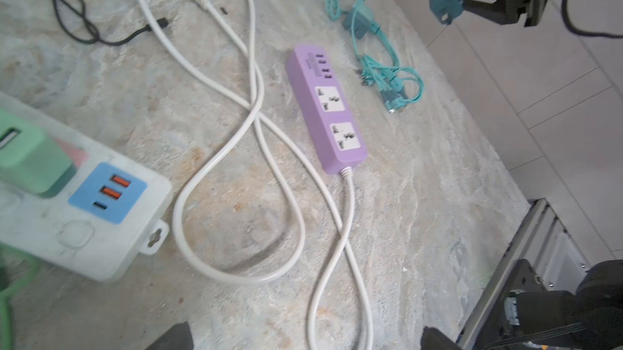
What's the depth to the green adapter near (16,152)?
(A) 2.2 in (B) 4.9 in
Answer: B
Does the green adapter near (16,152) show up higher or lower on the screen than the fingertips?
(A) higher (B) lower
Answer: A
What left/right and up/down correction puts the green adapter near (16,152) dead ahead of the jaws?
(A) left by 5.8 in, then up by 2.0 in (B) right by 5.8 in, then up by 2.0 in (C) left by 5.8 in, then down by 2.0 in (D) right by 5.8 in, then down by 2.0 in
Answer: A
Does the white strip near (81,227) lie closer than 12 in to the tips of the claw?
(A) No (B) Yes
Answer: B
